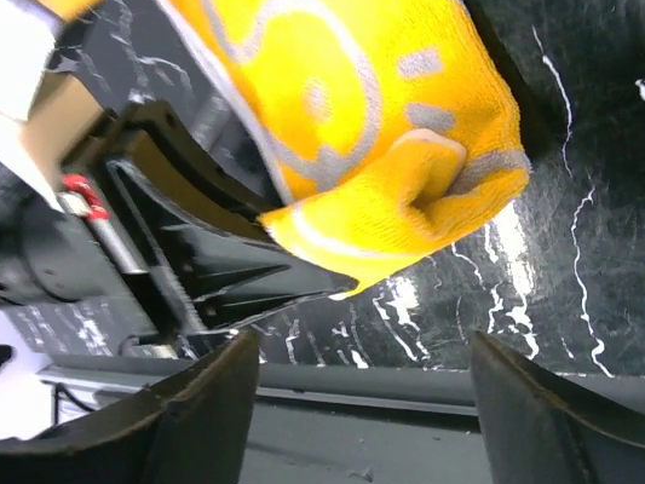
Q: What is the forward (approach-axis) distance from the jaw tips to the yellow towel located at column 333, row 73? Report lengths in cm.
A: 11.8 centimeters
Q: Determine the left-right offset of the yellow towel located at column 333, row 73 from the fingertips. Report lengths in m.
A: 0.013 meters to the left
